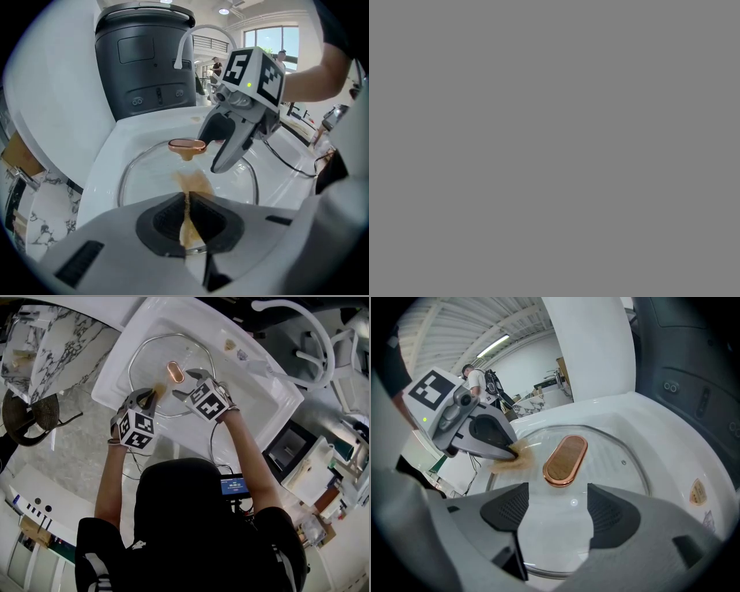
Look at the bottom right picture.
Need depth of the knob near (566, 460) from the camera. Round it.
roughly 10cm
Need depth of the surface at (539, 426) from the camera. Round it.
roughly 27cm
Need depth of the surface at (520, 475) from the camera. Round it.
roughly 19cm
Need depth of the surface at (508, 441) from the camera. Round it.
roughly 14cm
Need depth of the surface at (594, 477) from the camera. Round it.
roughly 15cm
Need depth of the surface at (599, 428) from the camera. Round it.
roughly 24cm
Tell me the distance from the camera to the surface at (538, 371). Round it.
roughly 294cm
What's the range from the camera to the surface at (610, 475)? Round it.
roughly 15cm
